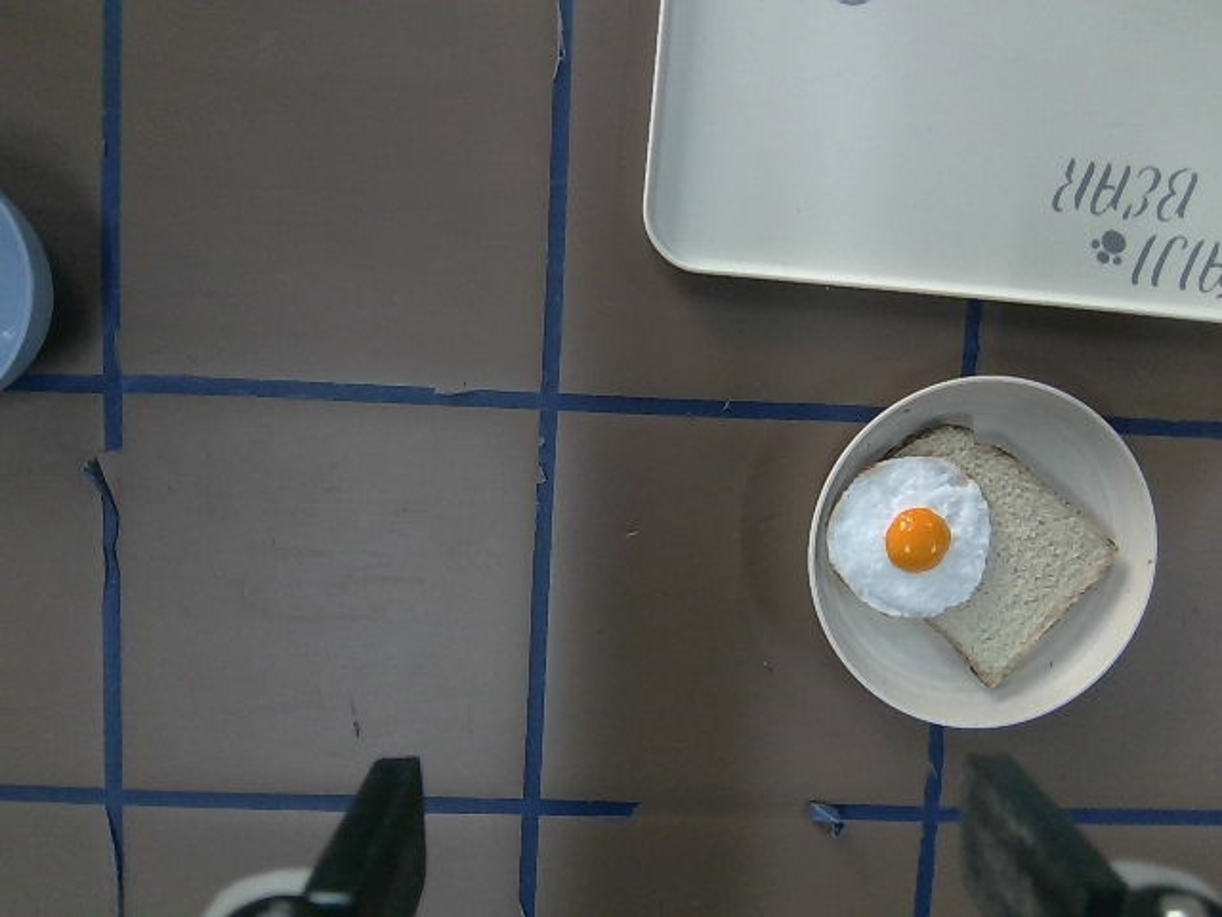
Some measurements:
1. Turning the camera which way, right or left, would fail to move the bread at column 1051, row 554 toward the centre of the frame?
left
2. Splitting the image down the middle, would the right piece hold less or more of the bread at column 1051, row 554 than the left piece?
more
